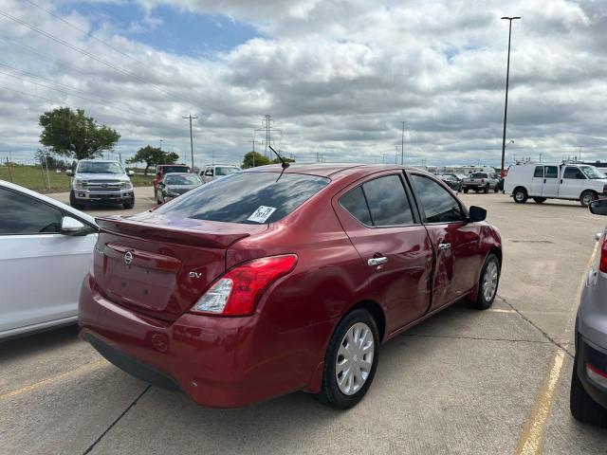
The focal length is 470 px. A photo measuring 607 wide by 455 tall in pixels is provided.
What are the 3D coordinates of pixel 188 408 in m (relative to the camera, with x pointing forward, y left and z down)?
(3.10, 0.77, 1.20)

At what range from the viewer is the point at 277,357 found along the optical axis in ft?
8.21

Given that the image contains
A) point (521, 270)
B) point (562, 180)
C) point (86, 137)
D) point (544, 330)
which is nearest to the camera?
point (544, 330)

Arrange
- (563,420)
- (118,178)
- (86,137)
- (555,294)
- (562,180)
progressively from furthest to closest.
(86,137) → (562,180) → (118,178) → (555,294) → (563,420)

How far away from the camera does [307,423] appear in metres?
2.92

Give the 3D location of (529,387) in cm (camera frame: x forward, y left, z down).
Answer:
(344, -167, 118)

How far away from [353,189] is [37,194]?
280cm

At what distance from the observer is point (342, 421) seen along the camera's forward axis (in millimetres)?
2943

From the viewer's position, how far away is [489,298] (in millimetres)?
5289

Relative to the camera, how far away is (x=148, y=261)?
270 centimetres

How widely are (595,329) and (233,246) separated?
196 cm

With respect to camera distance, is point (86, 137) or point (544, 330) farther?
point (86, 137)

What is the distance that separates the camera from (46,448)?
265 centimetres

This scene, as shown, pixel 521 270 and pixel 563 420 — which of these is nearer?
pixel 563 420

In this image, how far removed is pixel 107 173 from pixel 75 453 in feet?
52.0

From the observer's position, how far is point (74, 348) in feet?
13.4

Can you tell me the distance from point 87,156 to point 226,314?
68128 millimetres

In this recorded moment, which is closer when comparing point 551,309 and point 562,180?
point 551,309

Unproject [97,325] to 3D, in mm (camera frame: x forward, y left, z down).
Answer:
(2957, 1307, 622)

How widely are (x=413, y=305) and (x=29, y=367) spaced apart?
307 cm

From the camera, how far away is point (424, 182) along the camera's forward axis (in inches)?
167

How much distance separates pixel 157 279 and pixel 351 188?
1.45 meters

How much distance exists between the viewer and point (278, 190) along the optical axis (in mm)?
3289
